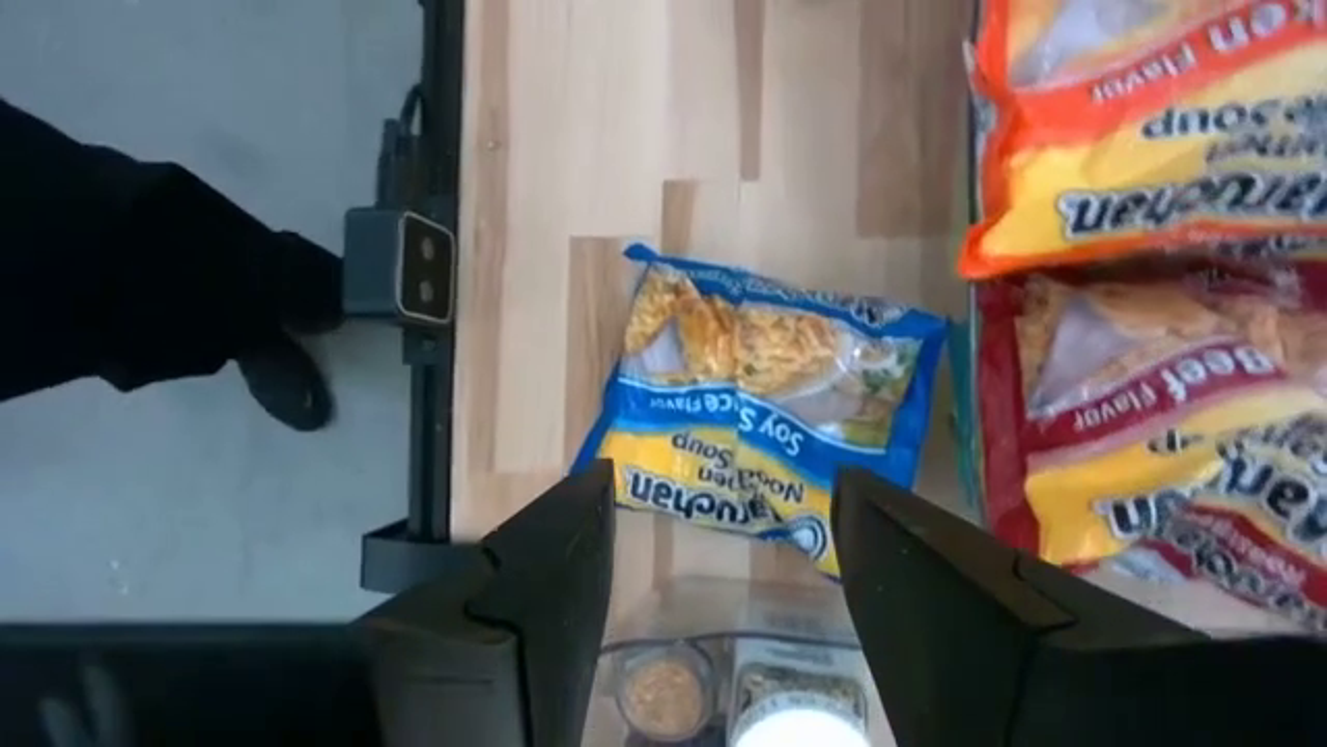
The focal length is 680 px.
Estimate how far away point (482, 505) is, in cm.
31.8
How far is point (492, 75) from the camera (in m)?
0.320
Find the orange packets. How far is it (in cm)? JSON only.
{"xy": [1162, 177], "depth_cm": 17.6}
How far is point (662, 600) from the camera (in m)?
0.308
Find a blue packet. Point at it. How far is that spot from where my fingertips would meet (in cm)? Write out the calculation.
Where the fingertips would meet: at (730, 491), depth ≈ 10.9 cm
Blue packet: at (766, 407), depth ≈ 25.6 cm
Ahead = object depth − fingertip depth = 25.6 − 10.9 = 14.7 cm
Right of the fingertips ≈ 2.8 cm
Down from the fingertips ≈ -0.7 cm
Straight-line distance = √(ahead² + right² + down²) = √(14.7² + 2.8² + (-0.7)²) = 15.0 cm
